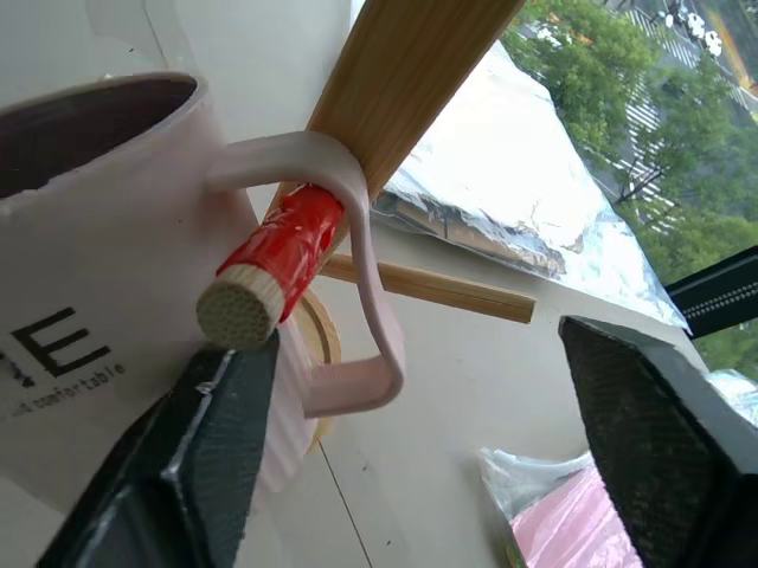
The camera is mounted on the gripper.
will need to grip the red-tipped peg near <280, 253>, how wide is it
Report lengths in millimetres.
12 millimetres
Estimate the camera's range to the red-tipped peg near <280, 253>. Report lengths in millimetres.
67 millimetres
